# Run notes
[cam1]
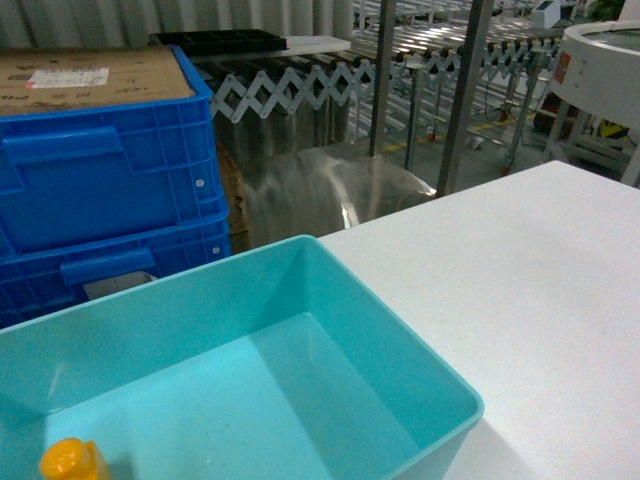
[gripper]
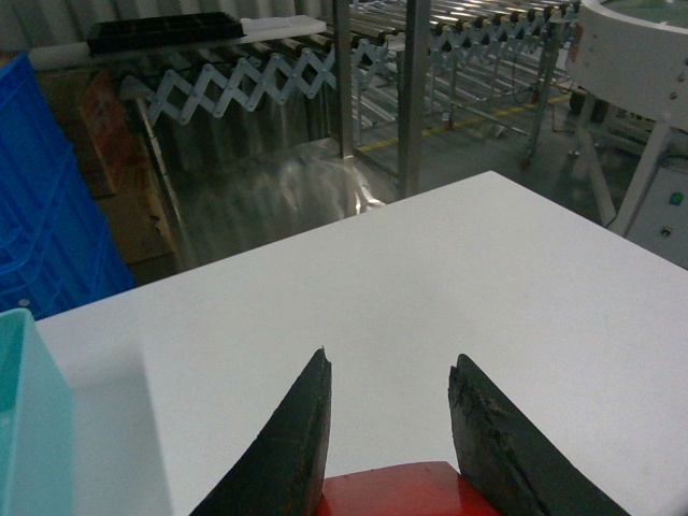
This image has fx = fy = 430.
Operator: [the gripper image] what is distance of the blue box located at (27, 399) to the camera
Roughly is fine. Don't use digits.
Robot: twelve inches
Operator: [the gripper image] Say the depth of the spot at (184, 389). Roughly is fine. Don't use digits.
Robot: sixteen inches
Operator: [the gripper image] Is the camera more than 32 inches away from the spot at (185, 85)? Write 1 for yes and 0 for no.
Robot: 1
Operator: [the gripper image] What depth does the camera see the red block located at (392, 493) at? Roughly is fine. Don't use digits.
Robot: three inches
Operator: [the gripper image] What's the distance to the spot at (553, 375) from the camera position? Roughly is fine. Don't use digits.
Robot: sixteen inches
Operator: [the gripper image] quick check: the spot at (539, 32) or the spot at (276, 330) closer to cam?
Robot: the spot at (276, 330)
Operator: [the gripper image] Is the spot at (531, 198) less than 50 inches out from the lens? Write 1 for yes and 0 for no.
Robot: 1
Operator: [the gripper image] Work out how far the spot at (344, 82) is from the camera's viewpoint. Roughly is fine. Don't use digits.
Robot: fifty-one inches
